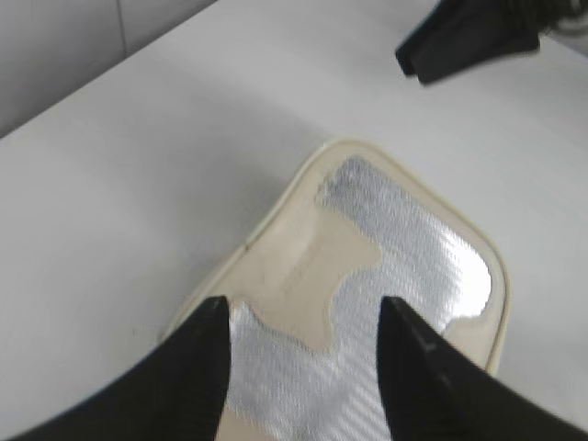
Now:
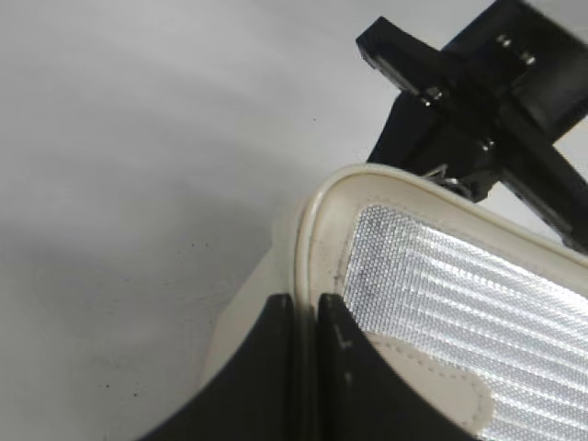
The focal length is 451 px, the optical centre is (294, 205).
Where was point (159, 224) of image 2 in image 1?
[237, 190]
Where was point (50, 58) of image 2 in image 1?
[203, 88]
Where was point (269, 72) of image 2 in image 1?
[337, 118]
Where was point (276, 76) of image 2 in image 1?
[340, 121]
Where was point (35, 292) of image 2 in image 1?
[159, 208]
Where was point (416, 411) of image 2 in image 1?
on the gripper
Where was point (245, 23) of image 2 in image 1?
[330, 86]
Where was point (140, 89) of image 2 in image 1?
[249, 114]
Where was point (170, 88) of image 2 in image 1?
[268, 116]
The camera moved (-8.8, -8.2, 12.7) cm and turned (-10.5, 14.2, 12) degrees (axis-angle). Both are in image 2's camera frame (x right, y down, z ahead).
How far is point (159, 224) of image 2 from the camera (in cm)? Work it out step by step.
Same point in image 1: (237, 190)
Lens distortion: small
Corrected for the turn = (237, 190) rotated by (10.5, -14.2, -12) degrees = (104, 128)
Shift in y = 128 − 224 = -96 px
Pixels from centre = 128 − 205 = -77 px
Depth = (focal length × move down − pixels from centre × move ahead) / shift = (451 × (-8.2) − (-77) × 12.7) / (-96) = (-3698.2 − (-977.9)) / (-96) = -2720.3 / (-96) = 28.3 cm
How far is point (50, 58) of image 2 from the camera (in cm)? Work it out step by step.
Same point in image 1: (203, 88)
Lens distortion: small
Corrected for the turn = (203, 88) rotated by (10.5, -14.2, -12) degrees = (30, 17)
Shift in y = 17 − 58 = -41 px
Pixels from centre = 17 − 205 = -188 px
Depth = (focal length × move down − pixels from centre × move ahead) / shift = (451 × (-8.2) − (-188) × 12.7) / (-41) = (-3698.2 − (-2387.6)) / (-41) = -1310.6 / (-41) = 32.0 cm
